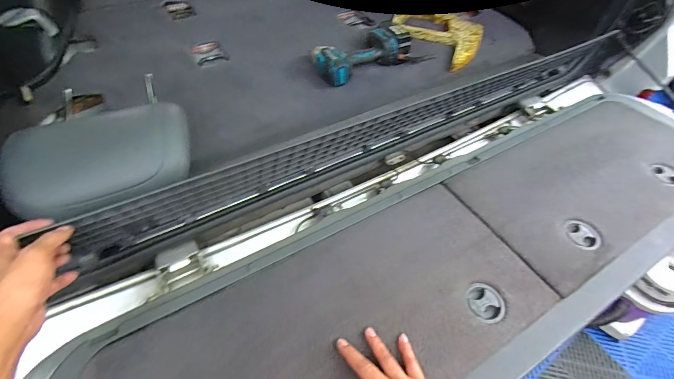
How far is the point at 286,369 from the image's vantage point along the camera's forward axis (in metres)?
0.41

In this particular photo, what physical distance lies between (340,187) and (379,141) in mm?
146

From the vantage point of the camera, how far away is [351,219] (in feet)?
1.83

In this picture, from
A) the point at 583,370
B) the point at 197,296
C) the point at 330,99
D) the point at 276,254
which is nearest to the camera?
the point at 197,296

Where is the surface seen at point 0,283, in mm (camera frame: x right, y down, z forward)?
(-320, 90, 309)

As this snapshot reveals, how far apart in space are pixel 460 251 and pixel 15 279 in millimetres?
541

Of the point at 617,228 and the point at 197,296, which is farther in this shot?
the point at 617,228

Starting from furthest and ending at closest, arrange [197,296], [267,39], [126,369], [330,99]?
1. [267,39]
2. [330,99]
3. [197,296]
4. [126,369]

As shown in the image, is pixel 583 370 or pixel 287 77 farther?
pixel 583 370

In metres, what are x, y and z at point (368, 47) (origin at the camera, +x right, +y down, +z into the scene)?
(0.079, -0.359, 0.820)

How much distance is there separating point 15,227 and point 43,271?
9.9 centimetres

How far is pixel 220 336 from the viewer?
0.43m

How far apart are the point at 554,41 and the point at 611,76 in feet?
0.58

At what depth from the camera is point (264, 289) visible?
1.551 feet

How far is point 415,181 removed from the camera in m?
0.65

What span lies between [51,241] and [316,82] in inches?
23.36

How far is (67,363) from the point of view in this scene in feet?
1.39

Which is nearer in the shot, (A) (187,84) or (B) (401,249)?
(B) (401,249)

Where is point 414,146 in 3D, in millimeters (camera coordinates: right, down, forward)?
(192, -105, 798)

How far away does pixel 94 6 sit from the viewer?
3.325 feet

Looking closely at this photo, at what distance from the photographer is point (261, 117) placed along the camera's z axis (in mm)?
724

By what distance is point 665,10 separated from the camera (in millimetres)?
750

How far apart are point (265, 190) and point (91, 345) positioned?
33.4cm
